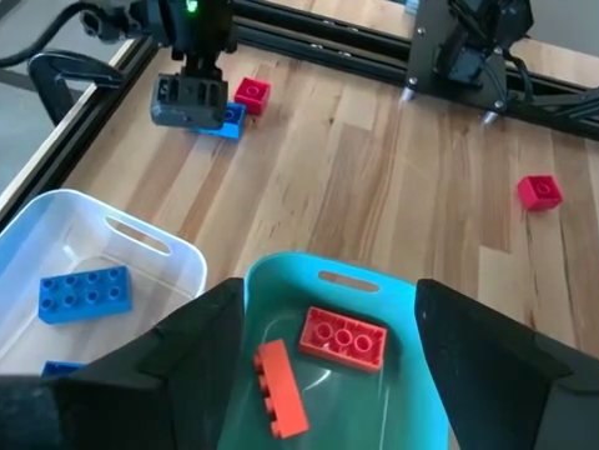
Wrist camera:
<question>Measure the width of the blue block @ (82,295) from the image.</question>
<answer>3.7 cm</answer>
<question>How long is it, the blue block @ (82,295)?</question>
<answer>6.6 cm</answer>
<question>Length of the straight line joining the red block @ (538,189) and the teal bin @ (377,410)?</question>
<answer>28.1 cm</answer>
<question>At what distance from the camera does the teal bin appear?</question>
<answer>31.0 cm</answer>
<question>The red block @ (538,189): how wide?</question>
<answer>3.9 cm</answer>
